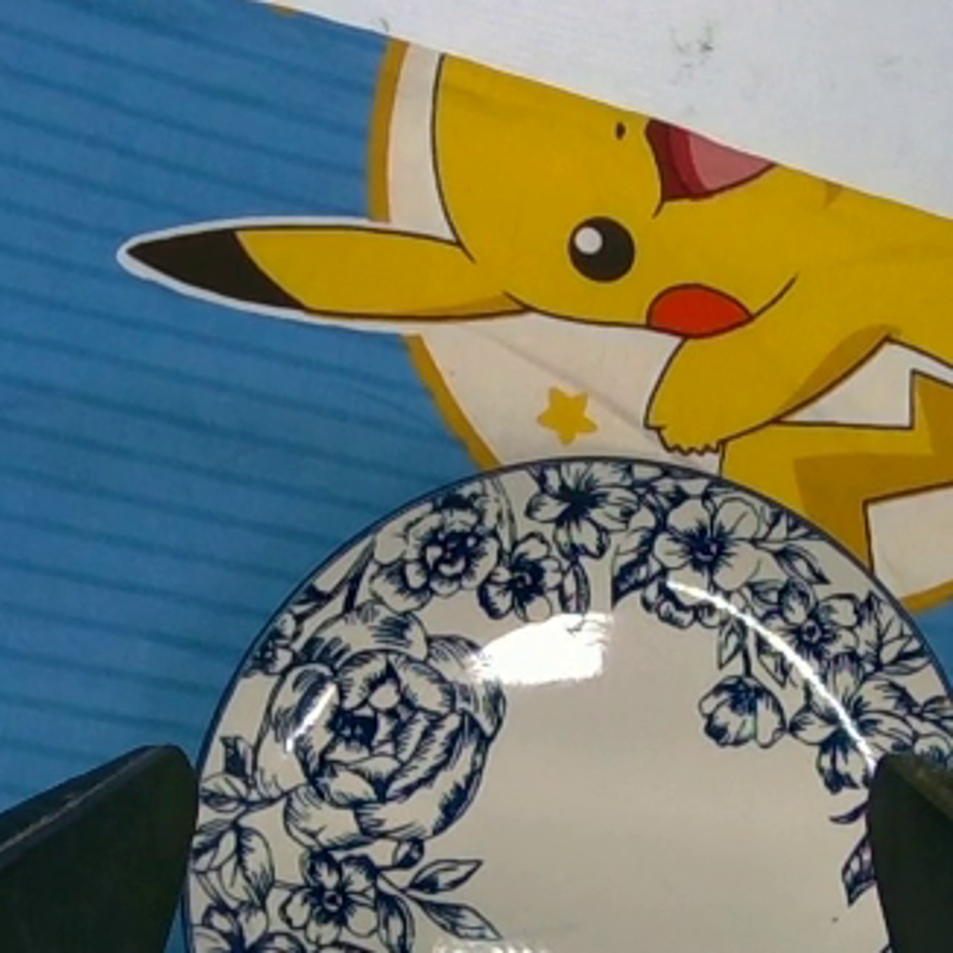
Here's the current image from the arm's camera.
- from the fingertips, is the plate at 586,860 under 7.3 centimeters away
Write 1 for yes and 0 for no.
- 0
